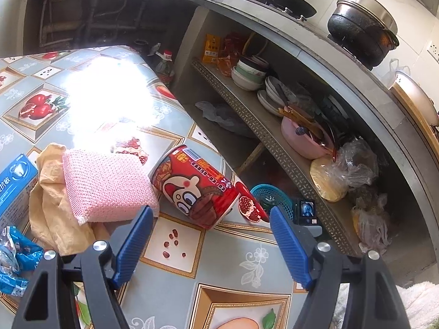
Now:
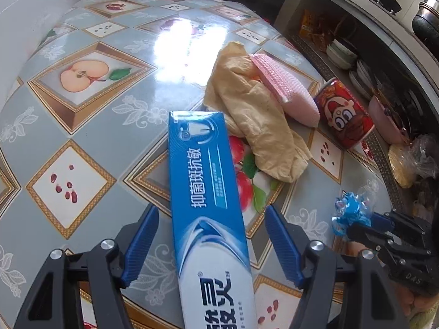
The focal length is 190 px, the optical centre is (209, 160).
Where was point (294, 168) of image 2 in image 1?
hidden
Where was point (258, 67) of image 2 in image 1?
[64, 176]
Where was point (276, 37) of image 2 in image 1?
[145, 86]
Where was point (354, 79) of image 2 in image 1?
[262, 99]
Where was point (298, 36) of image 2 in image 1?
[201, 64]
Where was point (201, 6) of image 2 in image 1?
[74, 63]
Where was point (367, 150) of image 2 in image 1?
[249, 212]
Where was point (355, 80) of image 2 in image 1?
[264, 100]
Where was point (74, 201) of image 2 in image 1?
out of view
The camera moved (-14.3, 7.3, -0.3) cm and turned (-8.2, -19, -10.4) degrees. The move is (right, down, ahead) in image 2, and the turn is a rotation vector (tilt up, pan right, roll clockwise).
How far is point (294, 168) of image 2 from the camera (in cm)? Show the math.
In image 1: hidden, so can't triangulate
Depth: about 17.4 cm
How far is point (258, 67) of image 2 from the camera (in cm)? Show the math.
In image 1: (64, 176)
Lens distortion: too large to triangulate
Depth: about 18.8 cm
